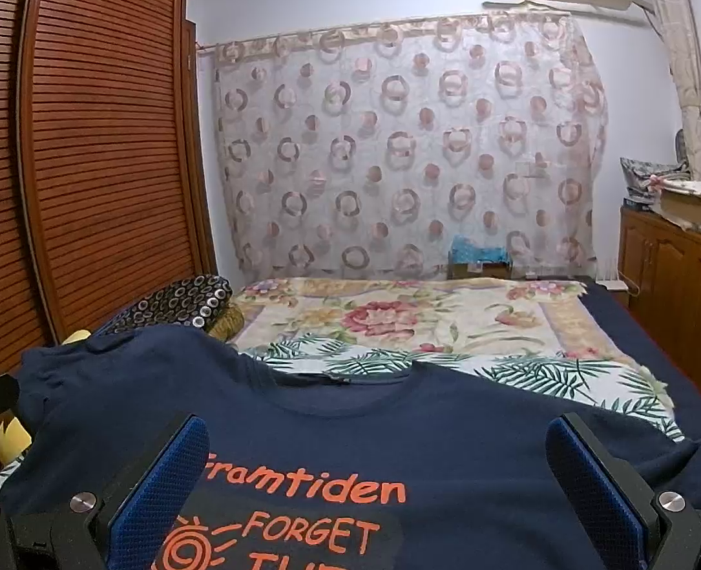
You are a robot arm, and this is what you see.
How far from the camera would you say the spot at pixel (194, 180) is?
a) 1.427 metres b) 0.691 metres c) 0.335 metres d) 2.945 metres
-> a
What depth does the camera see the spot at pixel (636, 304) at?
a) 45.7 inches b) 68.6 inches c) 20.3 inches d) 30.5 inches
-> b
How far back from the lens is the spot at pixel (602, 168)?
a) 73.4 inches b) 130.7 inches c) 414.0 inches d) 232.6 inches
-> a
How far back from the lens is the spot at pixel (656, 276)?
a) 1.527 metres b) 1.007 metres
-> a
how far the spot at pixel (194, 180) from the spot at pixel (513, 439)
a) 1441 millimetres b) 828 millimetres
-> a
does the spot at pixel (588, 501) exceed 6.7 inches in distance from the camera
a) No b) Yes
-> a
